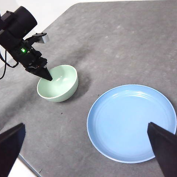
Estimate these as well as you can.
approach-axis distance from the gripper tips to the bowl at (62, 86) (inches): 16.6
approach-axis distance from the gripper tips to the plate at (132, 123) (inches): 9.2
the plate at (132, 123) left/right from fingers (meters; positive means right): 0.108
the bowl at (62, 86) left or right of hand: left
